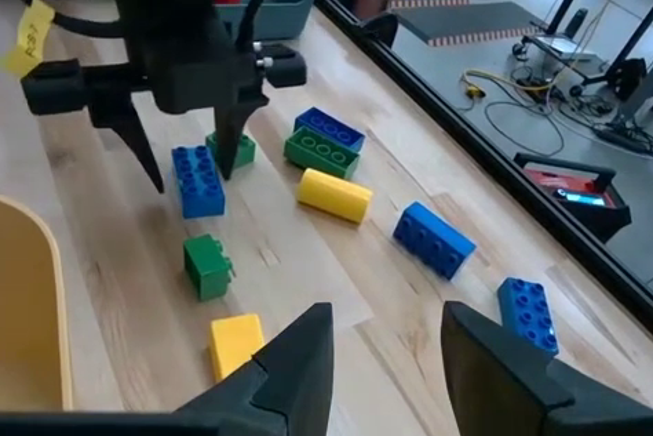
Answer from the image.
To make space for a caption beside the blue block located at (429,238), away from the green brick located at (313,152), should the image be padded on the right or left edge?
right
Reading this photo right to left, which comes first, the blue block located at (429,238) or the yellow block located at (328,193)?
the blue block
